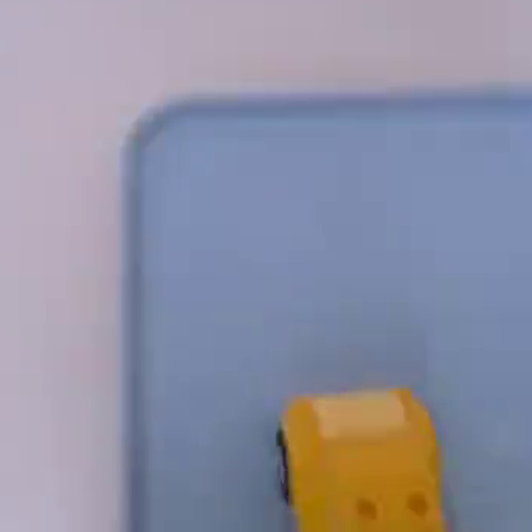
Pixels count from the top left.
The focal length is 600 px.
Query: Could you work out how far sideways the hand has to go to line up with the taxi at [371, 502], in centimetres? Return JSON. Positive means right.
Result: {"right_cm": 3.3}
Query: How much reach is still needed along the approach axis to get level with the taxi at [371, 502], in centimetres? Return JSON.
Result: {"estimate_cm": 6.6}
